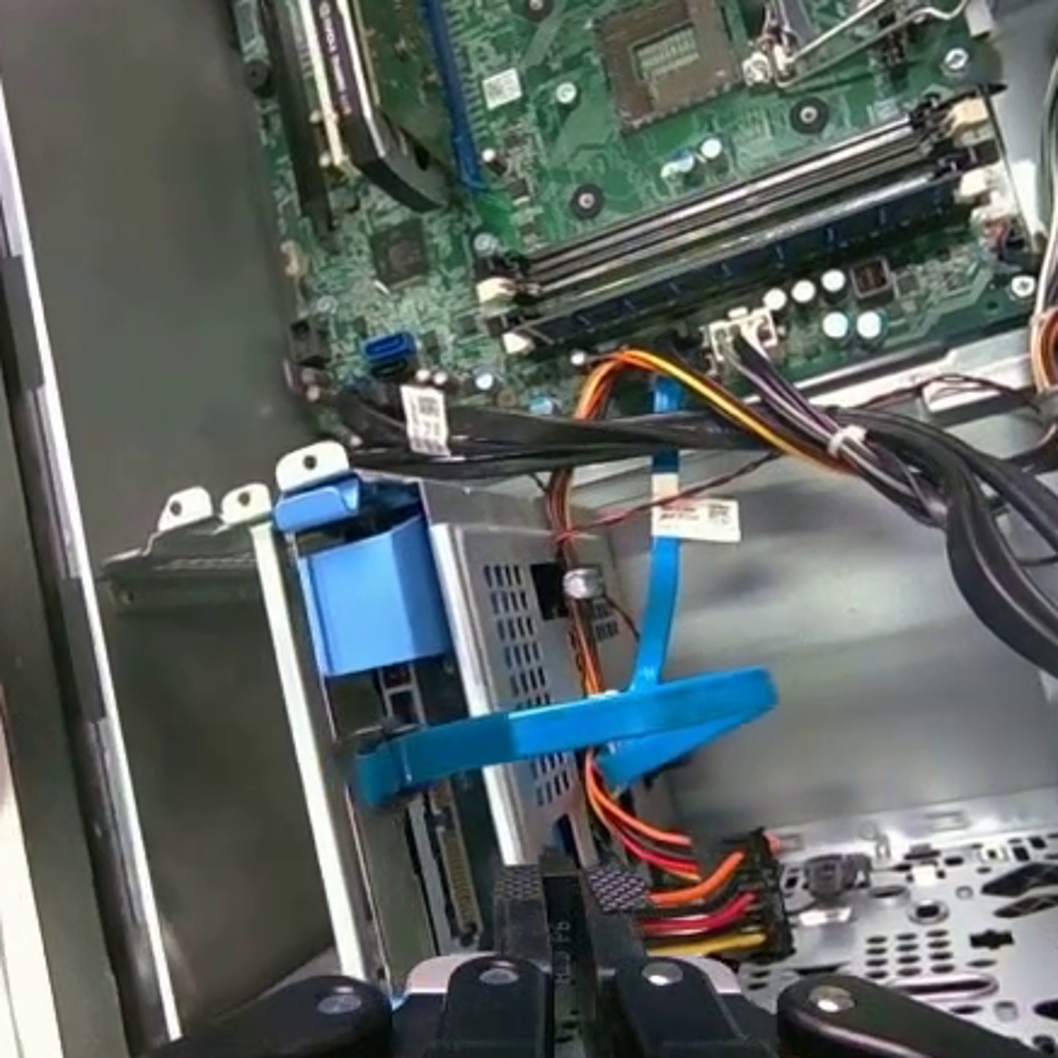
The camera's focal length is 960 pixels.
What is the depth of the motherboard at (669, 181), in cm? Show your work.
Actual span ≈ 26.1 cm
Opposite edges: (272, 181), (1008, 181)
Span in pixels = 1008 - 272 = 736 px
Depth = focal length * actual span / span in pixels = 960 * 26.1 / 736 = 34.0 cm
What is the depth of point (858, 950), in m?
0.233
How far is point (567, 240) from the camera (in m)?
0.328
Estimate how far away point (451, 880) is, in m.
0.198
